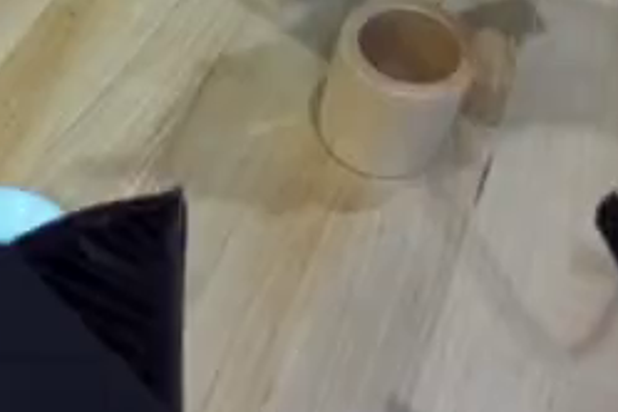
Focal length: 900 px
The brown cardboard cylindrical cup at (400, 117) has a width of 6cm.
